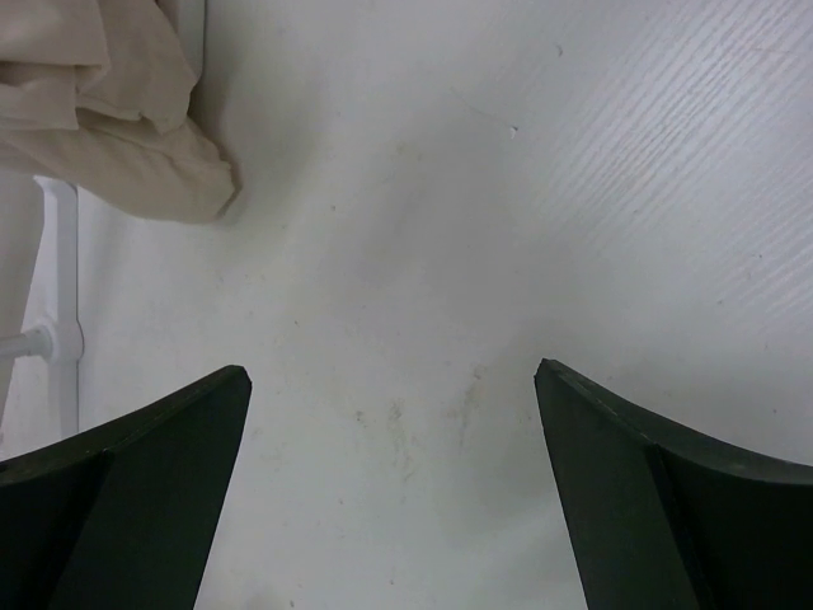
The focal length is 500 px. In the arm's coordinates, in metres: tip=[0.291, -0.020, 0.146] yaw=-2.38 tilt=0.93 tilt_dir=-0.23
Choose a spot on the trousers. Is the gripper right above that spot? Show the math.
Trousers: at (121, 127)
Where the gripper would land: (547, 319)
Error right in the image ≈ -0.237 m
Error up in the image ≈ 0.110 m
Image right, in the arm's axes = (cos(yaw), sin(yaw)) = (cos(-2.38), sin(-2.38)) = (-0.724, -0.690)
Image up, in the arm's axes = (-sin(yaw), cos(yaw)) = (0.690, -0.724)
Move = error right × image right + error up × image up = -0.237 × (-0.724, -0.690) + 0.110 × (0.690, -0.724) = (0.247, 0.084) m
Goal = tip + move = (0.291, -0.020) + (0.247, 0.084) = (0.538, 0.064) m
Length of the move = √(0.247² + 0.084²) = 0.261 m
Lined up (within 0.02 m)? 0.261 ≥ 0.02, so no
